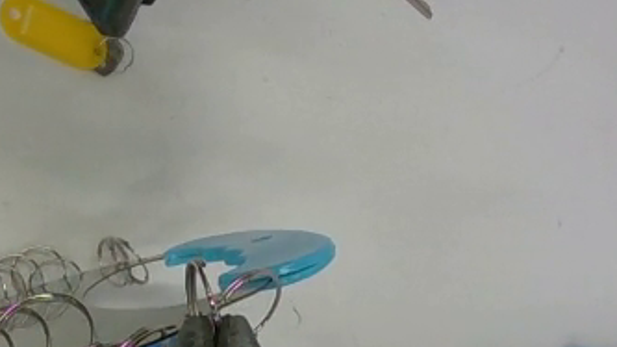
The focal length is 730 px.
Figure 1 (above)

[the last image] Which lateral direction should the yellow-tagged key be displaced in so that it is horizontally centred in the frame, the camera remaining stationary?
Right.

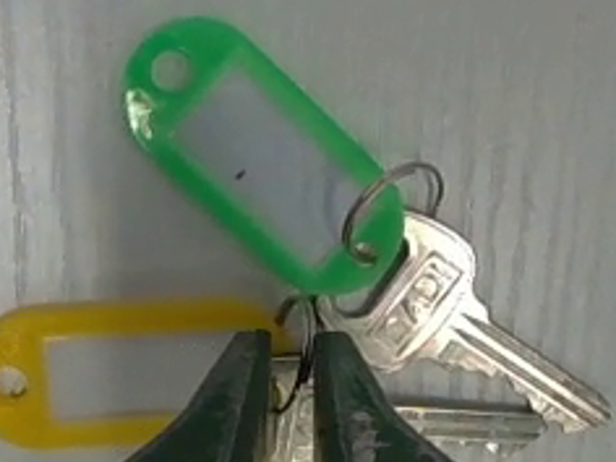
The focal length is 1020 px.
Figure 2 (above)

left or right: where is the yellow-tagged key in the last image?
Left.

